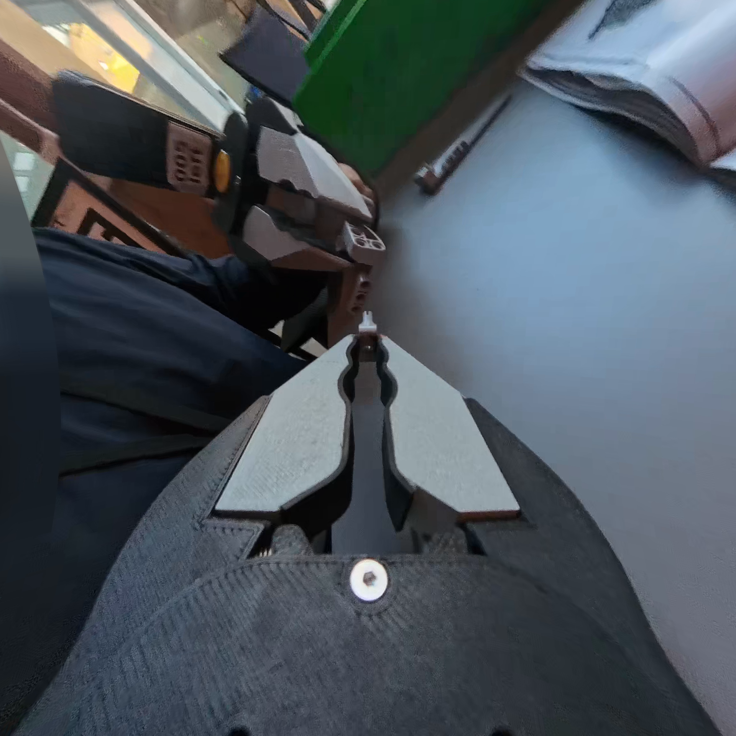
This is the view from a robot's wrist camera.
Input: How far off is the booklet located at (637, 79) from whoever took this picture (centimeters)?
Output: Looks like 13.1cm.
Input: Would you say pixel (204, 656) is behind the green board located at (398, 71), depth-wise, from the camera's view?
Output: No.
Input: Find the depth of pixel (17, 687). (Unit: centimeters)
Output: Maybe 17.4cm.
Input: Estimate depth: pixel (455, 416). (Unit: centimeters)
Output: Approximately 8.9cm.
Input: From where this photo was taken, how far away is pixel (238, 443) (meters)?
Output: Depth: 0.079m.
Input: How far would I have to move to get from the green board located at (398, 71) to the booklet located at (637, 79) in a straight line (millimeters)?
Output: Around 213mm, point to point.
